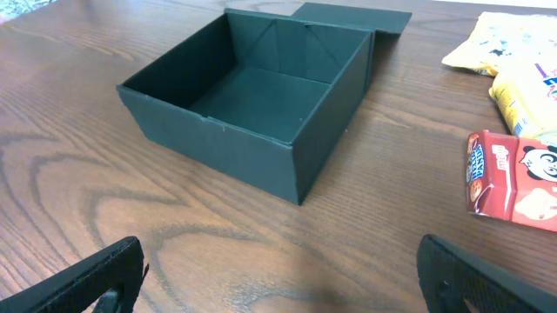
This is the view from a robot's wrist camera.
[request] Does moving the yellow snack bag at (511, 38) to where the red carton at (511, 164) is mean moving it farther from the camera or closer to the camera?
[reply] Closer.
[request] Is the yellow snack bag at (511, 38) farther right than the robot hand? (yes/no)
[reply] Yes.
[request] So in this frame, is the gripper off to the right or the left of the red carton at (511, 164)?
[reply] Left.
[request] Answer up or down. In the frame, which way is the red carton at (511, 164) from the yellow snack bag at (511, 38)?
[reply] Down.
